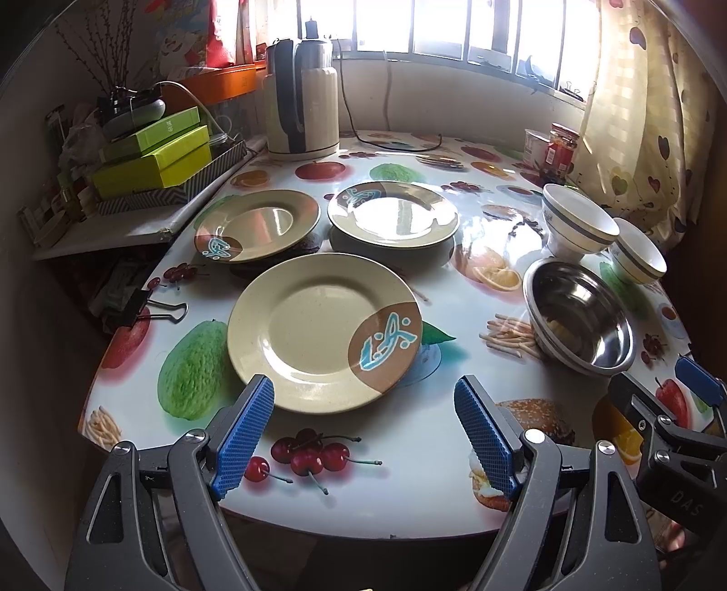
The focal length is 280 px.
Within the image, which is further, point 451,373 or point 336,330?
point 336,330

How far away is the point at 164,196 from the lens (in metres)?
0.366

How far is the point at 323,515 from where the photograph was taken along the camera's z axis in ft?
0.422

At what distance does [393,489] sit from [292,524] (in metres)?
0.065

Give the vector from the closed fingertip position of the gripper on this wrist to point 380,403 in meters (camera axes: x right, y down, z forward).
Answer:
(0.013, 0.031, 0.047)

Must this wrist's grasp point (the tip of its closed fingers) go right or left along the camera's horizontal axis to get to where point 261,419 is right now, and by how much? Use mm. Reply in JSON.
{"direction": "left", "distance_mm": 38}

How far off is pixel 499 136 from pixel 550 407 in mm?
732

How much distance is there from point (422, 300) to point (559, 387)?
0.142 metres

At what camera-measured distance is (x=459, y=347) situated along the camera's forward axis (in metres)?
0.206

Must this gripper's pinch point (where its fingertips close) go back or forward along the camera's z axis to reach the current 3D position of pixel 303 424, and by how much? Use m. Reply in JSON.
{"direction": "forward", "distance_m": 0.037}

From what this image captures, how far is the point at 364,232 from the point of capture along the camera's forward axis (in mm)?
282

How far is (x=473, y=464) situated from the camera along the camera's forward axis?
0.482 ft

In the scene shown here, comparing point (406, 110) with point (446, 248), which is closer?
point (446, 248)

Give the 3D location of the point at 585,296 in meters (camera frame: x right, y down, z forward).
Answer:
(0.225, -0.009, 0.214)

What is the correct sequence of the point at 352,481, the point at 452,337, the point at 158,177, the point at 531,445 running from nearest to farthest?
the point at 531,445 → the point at 352,481 → the point at 452,337 → the point at 158,177

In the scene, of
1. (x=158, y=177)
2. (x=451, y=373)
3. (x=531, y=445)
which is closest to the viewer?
(x=531, y=445)

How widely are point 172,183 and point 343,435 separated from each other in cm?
48.1

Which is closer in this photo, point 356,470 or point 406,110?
point 356,470

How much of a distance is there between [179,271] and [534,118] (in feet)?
2.882

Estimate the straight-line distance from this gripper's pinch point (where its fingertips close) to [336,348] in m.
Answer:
0.074

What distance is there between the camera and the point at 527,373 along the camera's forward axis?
0.187 m

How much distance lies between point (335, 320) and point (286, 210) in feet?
0.580

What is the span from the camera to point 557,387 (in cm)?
17.7

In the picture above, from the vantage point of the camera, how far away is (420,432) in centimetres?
16.4

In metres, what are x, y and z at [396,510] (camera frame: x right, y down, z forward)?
(0.021, 0.121, 0.131)

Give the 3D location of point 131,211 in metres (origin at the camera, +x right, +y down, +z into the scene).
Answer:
(-0.457, -0.186, 0.391)

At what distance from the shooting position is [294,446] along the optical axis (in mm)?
157
